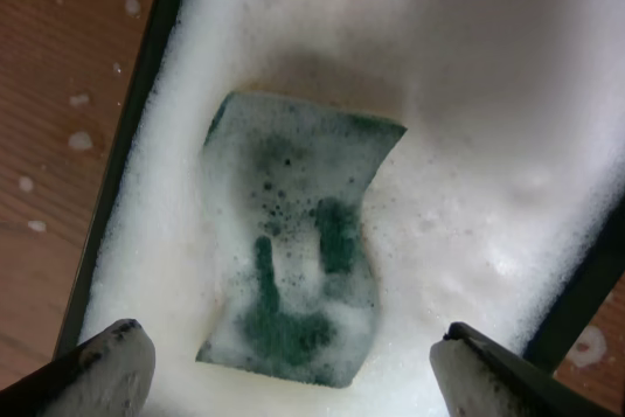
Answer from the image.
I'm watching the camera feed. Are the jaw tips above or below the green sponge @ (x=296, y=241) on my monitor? below
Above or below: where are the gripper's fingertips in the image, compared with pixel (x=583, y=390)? above
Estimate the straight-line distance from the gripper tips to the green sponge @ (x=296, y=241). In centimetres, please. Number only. 6.7
